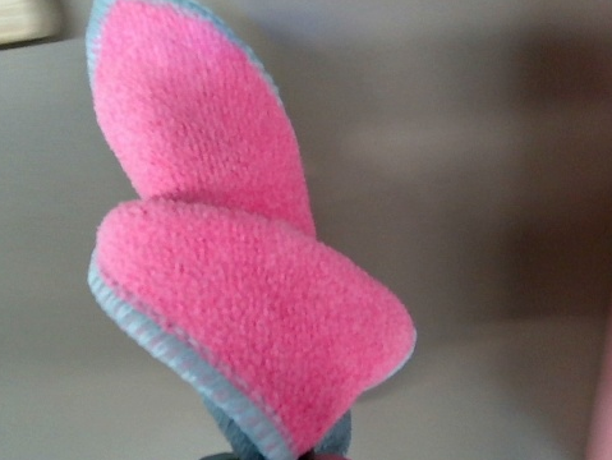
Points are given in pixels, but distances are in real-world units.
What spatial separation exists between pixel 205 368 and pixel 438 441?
219 millimetres

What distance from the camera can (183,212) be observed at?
0.124 m

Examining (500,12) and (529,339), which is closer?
(500,12)

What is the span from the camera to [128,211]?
0.405 ft

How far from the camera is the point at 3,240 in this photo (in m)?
0.239

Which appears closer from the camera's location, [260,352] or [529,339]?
[260,352]

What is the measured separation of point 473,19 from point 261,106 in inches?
3.97

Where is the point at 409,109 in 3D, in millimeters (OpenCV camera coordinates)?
(43, -50, 207)

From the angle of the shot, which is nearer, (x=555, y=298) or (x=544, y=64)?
(x=544, y=64)

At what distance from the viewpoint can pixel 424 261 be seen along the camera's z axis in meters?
0.234

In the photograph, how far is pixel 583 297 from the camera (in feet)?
0.781

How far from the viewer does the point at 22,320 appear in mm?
257

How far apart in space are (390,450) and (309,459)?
185 mm

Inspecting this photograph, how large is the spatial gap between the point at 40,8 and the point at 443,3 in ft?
0.499

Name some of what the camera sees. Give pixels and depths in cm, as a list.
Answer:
- cloth (226,291): 11.6 cm

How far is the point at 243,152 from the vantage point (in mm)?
140

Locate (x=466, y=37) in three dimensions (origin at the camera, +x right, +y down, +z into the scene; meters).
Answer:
(0.063, -0.075, 0.195)

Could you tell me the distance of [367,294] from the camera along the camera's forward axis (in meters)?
0.134
